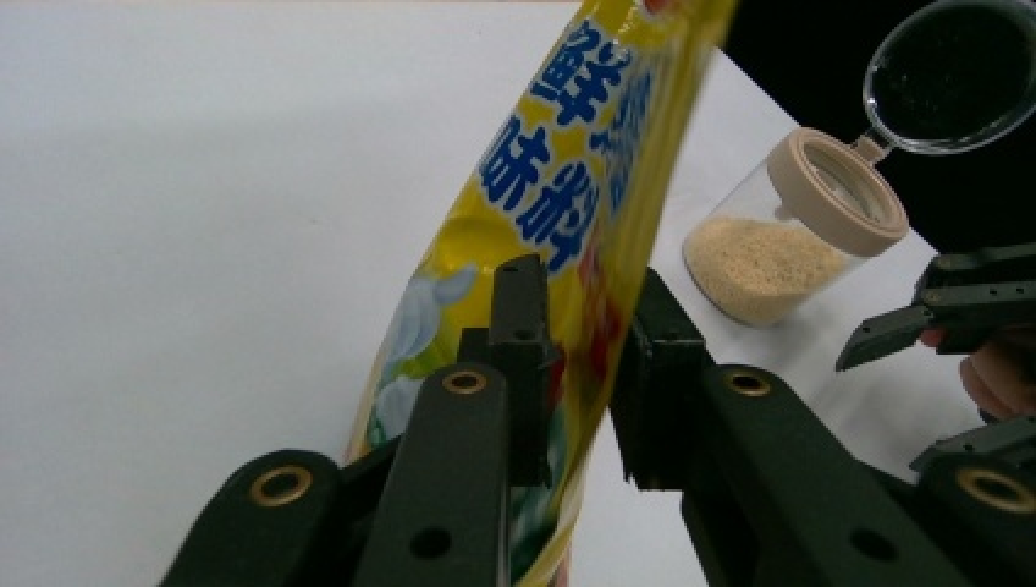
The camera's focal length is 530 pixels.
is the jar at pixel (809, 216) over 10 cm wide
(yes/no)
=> no
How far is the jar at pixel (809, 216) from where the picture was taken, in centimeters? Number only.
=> 26.6
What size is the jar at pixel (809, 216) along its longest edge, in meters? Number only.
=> 0.117
